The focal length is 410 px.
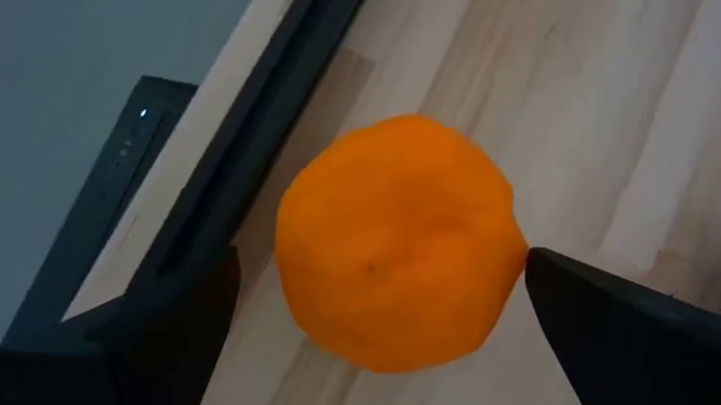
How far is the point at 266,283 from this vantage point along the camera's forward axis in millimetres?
155

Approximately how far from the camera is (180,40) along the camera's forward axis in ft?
3.289

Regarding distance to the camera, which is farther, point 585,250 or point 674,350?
point 585,250

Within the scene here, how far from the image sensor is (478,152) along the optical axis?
0.114 metres

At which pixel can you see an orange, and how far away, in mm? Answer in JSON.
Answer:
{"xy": [396, 242], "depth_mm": 102}

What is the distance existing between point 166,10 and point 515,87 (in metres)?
1.088

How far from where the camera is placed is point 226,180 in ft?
0.473

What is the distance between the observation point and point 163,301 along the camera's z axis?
0.236 feet

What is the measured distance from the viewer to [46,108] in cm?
95.4

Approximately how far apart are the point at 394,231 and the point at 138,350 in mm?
61

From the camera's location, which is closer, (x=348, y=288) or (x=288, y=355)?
(x=348, y=288)

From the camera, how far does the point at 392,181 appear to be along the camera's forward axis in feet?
0.345

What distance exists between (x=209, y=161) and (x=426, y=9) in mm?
108

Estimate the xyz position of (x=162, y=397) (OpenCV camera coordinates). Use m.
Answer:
(-0.034, 0.033, 0.070)

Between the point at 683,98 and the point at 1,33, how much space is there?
4.333 feet

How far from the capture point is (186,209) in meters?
0.141

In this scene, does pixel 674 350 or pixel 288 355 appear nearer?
pixel 674 350

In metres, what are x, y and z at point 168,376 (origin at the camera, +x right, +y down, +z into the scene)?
(-0.034, 0.031, 0.072)
